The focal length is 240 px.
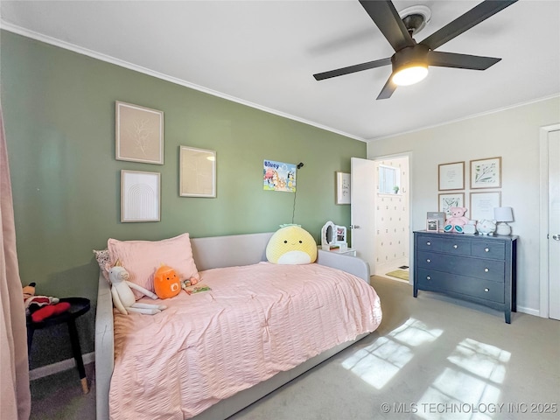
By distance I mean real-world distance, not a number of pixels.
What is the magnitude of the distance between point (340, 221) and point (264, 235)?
1.59m

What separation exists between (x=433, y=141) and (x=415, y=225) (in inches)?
50.5

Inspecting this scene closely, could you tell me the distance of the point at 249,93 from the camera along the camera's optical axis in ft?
8.32

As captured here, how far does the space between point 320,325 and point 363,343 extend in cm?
66

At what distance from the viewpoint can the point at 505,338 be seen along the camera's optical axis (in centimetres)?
220

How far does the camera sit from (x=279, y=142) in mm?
3086

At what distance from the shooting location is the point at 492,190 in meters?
2.98

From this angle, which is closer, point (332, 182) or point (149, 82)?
point (149, 82)

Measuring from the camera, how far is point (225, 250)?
2523 mm

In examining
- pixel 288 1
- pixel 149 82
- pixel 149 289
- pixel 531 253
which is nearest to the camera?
pixel 288 1

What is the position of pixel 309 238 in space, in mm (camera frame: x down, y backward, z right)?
(329, -2738, 339)

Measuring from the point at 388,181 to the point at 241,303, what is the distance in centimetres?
443

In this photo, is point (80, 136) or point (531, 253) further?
point (531, 253)

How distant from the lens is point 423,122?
3.38m

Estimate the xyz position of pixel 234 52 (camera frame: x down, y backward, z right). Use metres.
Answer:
(-1.23, -1.86, -0.35)

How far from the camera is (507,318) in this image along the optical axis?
8.07ft

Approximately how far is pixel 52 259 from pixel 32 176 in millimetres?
615

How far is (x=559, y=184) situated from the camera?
254cm

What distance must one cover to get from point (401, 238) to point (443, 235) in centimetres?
230

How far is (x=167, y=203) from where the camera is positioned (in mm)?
2250

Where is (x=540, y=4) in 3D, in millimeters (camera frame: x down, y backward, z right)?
(-1202, -1386, 1526)

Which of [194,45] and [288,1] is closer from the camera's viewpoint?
[288,1]

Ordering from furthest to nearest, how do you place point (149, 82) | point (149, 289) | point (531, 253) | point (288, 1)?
point (531, 253)
point (149, 82)
point (149, 289)
point (288, 1)
